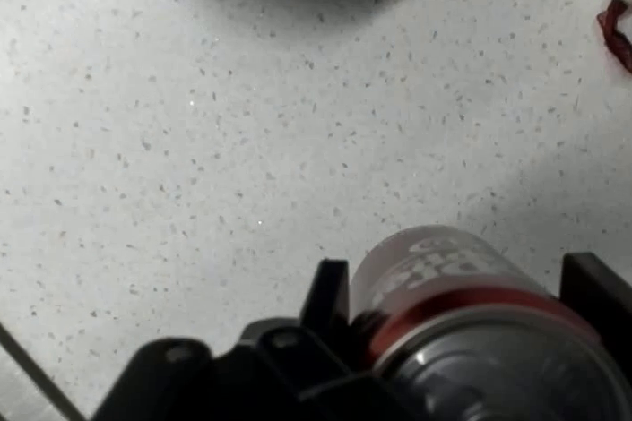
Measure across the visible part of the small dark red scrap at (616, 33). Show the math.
Real size ~ 3.0 cm
Edges: (610, 1), (624, 68)
Size in the image = sqrt((624 - 610)**2 + (68 - 1)**2) = 68 px
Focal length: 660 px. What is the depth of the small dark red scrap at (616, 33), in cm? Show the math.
Distance from the camera = focal length * real size / size in the image = 660 * 3.0 / 68 = 29.1 cm
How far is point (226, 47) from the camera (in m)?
0.28
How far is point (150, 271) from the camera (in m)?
0.30
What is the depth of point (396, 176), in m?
0.30
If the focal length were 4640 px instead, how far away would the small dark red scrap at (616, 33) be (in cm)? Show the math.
Distance from the camera = focal length * real size / size in the image = 4640 * 3.0 / 68 = 204.7 cm
